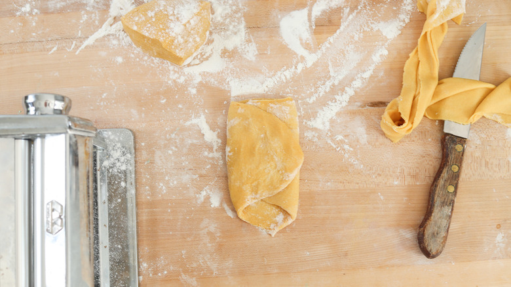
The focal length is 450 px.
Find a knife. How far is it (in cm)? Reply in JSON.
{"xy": [451, 158], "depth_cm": 42.4}
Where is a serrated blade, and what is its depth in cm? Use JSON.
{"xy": [467, 71], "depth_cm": 43.0}
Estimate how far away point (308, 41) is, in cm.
43.9
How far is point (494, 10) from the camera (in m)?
0.437
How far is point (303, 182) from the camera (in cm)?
43.6
